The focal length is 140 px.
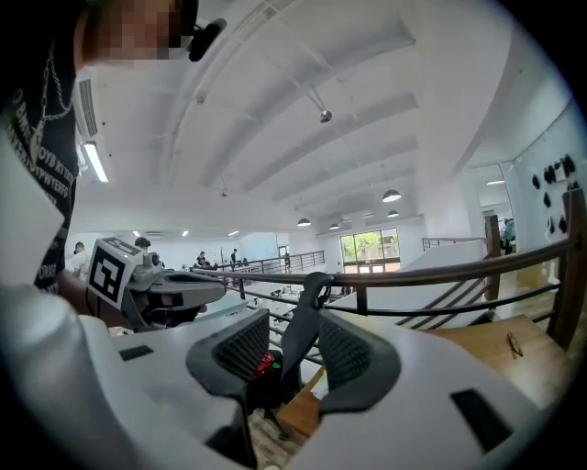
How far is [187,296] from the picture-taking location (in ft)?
0.467

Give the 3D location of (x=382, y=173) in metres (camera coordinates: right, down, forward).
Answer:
(3.161, -2.345, 4.163)

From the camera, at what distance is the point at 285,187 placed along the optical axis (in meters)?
5.085

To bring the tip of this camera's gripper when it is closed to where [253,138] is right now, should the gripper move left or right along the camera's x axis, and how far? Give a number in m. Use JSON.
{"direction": "left", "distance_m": 0.768}

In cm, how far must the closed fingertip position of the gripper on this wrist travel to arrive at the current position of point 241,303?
139.4

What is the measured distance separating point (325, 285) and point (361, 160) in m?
4.321

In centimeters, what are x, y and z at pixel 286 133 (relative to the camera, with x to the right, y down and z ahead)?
(-14.7, -229.9, 259.2)

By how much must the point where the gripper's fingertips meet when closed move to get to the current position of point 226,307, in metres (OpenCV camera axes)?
(-0.631, 0.596, 1.054)

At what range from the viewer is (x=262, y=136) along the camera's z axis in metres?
2.565

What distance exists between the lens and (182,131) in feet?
5.232

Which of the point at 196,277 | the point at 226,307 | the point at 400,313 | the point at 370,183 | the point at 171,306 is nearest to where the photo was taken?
the point at 171,306

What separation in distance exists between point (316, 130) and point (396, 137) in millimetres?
2145

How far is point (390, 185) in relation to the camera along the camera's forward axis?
4621 mm

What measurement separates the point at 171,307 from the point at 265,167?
4.279 meters

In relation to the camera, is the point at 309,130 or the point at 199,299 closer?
the point at 199,299

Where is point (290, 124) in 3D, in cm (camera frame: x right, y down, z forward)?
(-6.2, -233.4, 234.7)

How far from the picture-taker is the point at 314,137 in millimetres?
2786

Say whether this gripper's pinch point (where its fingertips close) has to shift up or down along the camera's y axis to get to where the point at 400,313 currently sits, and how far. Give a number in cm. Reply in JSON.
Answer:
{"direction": "down", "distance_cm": 35.0}

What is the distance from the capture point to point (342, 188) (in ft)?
17.263

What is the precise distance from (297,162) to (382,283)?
12.778 feet

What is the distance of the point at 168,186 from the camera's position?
298.0 cm

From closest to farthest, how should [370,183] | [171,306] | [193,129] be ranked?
[171,306] < [193,129] < [370,183]

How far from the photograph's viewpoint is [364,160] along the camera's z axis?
3.542 m

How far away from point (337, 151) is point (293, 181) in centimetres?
186.0

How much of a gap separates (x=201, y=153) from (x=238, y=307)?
328.0 cm

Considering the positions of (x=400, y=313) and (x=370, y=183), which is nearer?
(x=400, y=313)
